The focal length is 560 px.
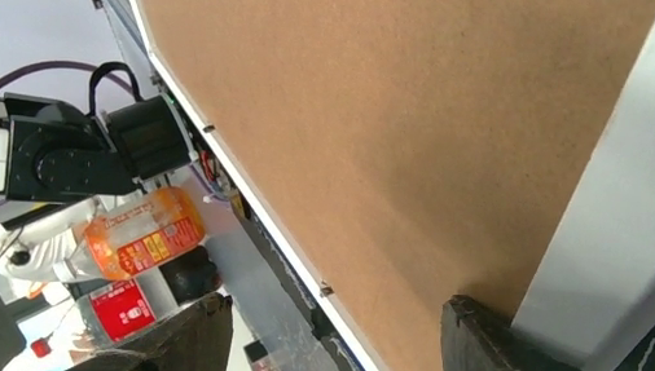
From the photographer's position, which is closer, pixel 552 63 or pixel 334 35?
pixel 552 63

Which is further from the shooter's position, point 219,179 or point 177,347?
point 219,179

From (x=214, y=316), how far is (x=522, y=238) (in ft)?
0.234

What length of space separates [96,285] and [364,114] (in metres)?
0.861

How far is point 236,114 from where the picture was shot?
27.5cm

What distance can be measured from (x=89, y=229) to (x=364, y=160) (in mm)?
698

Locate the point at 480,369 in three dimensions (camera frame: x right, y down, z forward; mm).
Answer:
(28, 34, 99)

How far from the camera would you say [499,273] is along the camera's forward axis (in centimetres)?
12.9

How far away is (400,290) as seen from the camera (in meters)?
0.183

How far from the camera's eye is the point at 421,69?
0.125m

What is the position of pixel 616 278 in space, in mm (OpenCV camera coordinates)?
(46, 15, 86)

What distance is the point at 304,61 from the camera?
0.584 ft

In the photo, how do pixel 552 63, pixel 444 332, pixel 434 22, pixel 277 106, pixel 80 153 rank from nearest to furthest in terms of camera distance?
1. pixel 552 63
2. pixel 434 22
3. pixel 444 332
4. pixel 277 106
5. pixel 80 153

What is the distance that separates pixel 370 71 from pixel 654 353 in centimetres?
9.4

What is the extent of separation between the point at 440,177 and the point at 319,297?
140 mm

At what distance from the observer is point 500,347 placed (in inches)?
3.85

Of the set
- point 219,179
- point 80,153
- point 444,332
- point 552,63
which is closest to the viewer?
point 552,63

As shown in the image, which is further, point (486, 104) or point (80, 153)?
point (80, 153)

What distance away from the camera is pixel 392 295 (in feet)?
0.625

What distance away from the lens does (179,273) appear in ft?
2.862

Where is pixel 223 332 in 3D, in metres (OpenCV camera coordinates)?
(-0.025, 0.036, 0.137)

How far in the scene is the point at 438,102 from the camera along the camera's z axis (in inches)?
4.87
